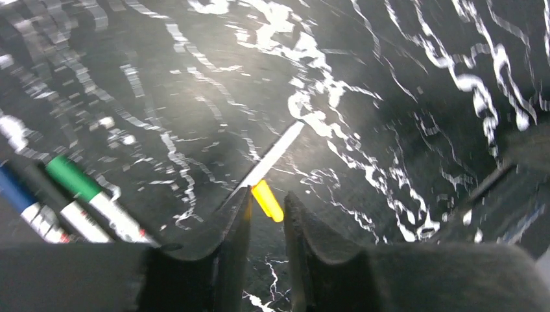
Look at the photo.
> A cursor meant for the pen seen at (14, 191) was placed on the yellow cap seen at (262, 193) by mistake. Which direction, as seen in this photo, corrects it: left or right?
Left.
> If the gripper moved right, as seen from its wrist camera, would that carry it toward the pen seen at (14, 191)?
No.
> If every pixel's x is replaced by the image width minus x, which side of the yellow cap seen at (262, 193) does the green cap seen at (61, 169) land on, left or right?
Right.
